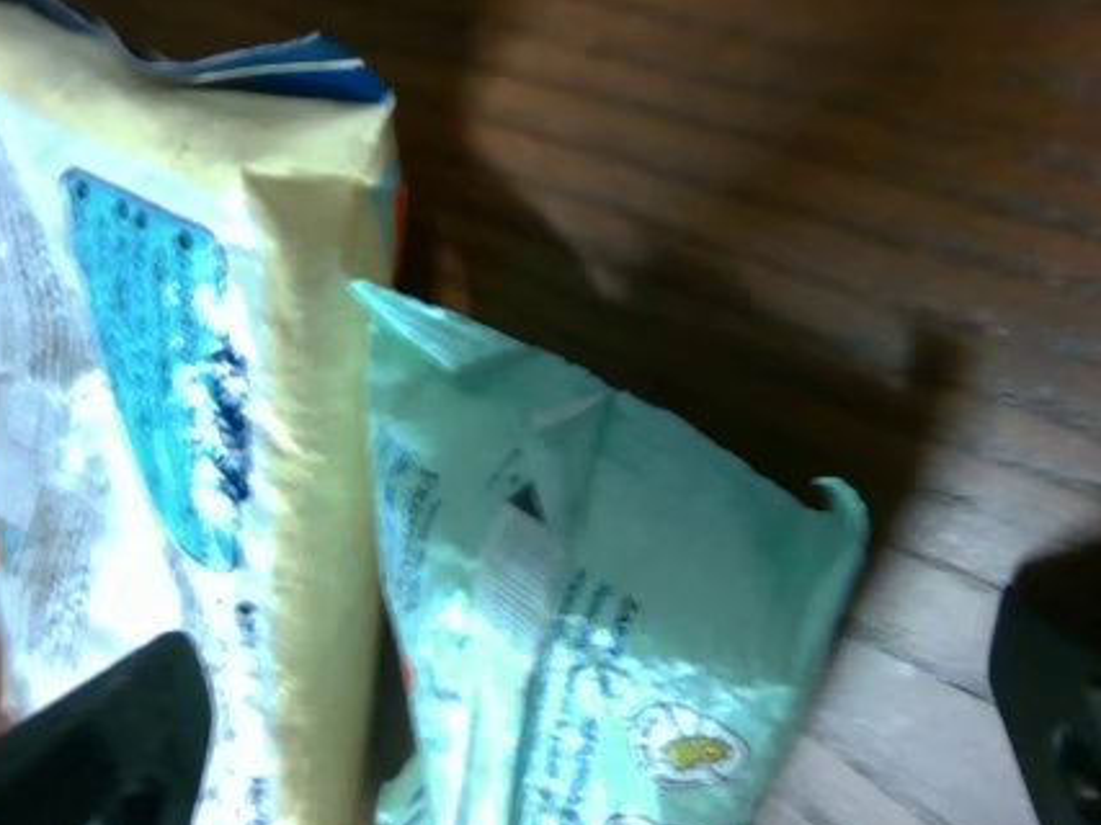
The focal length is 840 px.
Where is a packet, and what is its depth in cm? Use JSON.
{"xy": [617, 581], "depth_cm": 9.4}
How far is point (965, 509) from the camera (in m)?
0.094
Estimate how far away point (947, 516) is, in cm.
9.6
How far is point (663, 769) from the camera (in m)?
0.092
